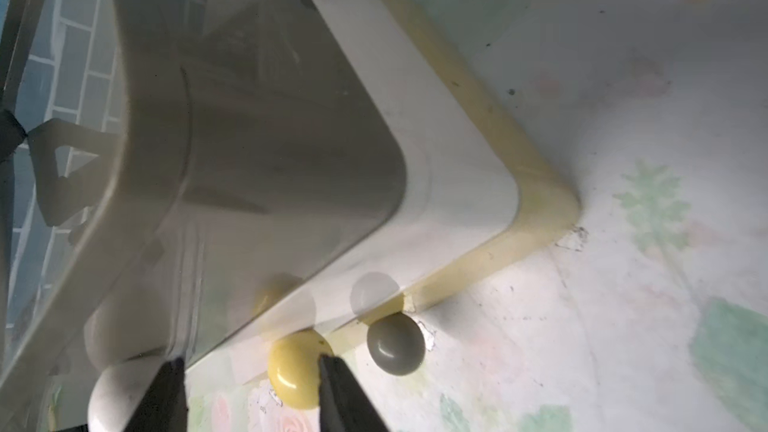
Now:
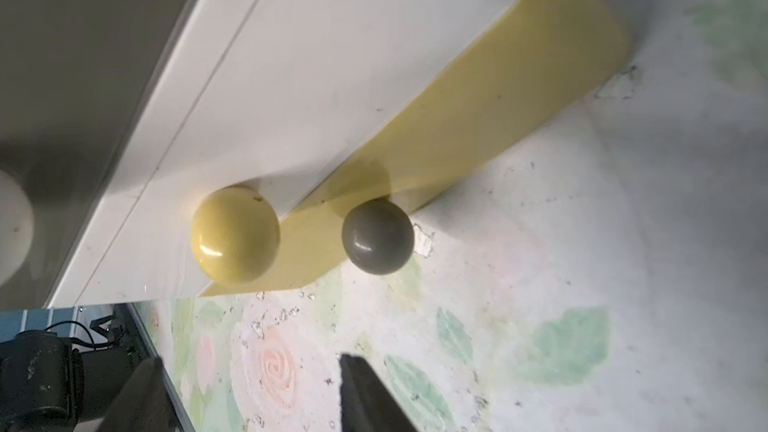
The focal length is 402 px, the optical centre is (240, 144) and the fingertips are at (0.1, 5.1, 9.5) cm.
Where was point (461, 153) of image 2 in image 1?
[460, 283]
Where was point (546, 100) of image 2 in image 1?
[523, 249]
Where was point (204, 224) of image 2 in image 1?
[281, 362]
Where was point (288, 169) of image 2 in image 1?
[338, 316]
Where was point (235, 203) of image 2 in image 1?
[306, 348]
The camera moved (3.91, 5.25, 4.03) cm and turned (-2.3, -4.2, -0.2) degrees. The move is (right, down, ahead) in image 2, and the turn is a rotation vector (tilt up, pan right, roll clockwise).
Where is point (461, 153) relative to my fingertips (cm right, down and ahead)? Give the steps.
Same point in image 1: (460, 283)
Lens distortion: small, but non-square pixels can throw off triangulation
Depth by eye ≈ 15.1 cm
Right of the camera = (x − centre x) × depth ÷ focal length = (461 − 240) × 15.1 ÷ 402 = 8.3 cm
Down from the camera = (y − centre y) × depth ÷ focal length = (153 − 144) × 15.1 ÷ 402 = 0.3 cm
Offset = (right, down, depth) − fingertips = (8.3, 0.3, 15.1) − (0.1, 5.1, 9.5) = (8.2, -4.8, 5.6) cm
Is that point where the fingertips would close? no
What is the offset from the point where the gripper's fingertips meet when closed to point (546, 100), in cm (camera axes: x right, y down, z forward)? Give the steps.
Same point in image 1: (523, 249)
Lens distortion: small, but non-square pixels can throw off triangulation
Depth by eye ≈ 13.5 cm
Right of the camera = (x − centre x) × depth ÷ focal length = (546 − 240) × 13.5 ÷ 402 = 10.3 cm
Down from the camera = (y − centre y) × depth ÷ focal length = (100 − 144) × 13.5 ÷ 402 = -1.5 cm
Offset = (right, down, depth) − fingertips = (10.3, -1.5, 13.5) − (0.1, 5.1, 9.5) = (10.2, -6.6, 4.0) cm
Is that point where the fingertips would close? no
